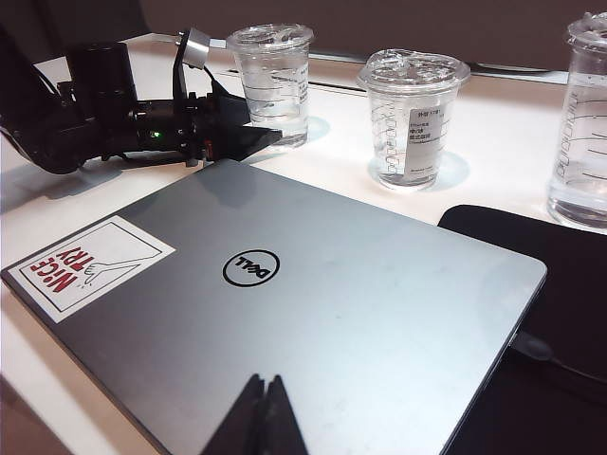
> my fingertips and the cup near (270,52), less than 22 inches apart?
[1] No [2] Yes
2
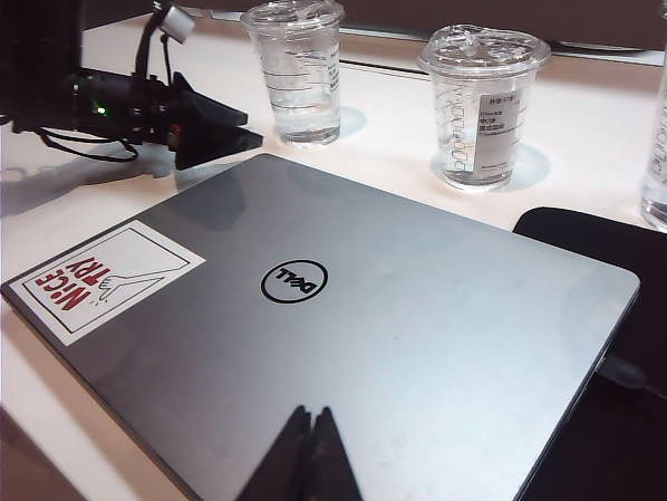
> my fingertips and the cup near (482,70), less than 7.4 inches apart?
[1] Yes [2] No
2
